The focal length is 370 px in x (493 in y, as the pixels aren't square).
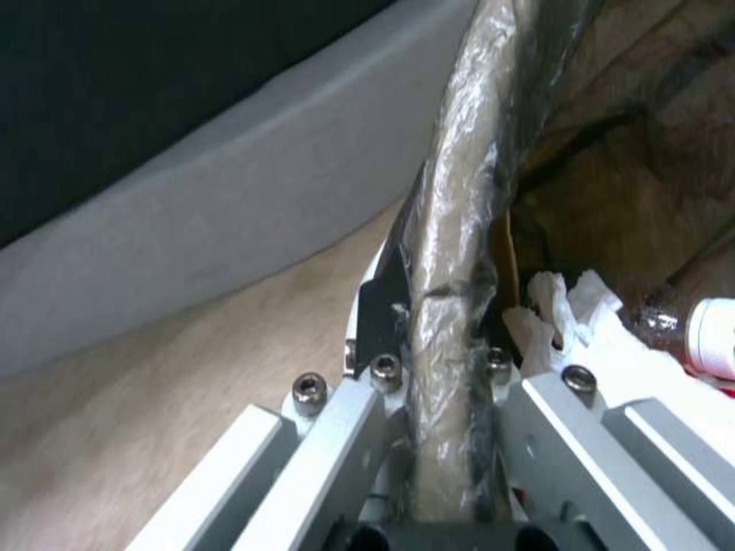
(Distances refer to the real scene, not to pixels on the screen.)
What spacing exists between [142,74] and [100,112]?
0.041 meters

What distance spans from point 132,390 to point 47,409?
12.4cm

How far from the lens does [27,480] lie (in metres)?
0.456

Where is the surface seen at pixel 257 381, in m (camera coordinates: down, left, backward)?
(0.090, 0.128, -0.435)

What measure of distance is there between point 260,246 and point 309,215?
63mm

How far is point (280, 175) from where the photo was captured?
38.5cm

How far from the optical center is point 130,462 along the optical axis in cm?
44.0

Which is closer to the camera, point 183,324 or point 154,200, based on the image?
point 154,200

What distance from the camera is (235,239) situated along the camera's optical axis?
415 mm

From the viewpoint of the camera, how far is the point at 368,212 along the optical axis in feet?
1.584

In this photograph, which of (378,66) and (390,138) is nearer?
(378,66)

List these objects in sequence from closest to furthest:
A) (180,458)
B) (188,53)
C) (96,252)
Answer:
(188,53) < (96,252) < (180,458)

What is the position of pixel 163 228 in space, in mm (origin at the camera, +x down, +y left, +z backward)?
(-38, 205, -372)

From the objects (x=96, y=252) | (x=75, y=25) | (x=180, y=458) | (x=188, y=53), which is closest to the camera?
(x=75, y=25)

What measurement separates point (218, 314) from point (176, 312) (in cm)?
5.2

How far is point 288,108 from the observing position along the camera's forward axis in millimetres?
350

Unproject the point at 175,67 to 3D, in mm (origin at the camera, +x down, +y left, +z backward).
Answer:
(-131, 159, -307)

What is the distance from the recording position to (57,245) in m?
0.345

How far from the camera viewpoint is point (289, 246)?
45.3 cm

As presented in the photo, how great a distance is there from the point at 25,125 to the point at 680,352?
45.1cm

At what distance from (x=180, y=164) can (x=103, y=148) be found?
0.194 feet

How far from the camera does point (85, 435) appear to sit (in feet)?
1.521
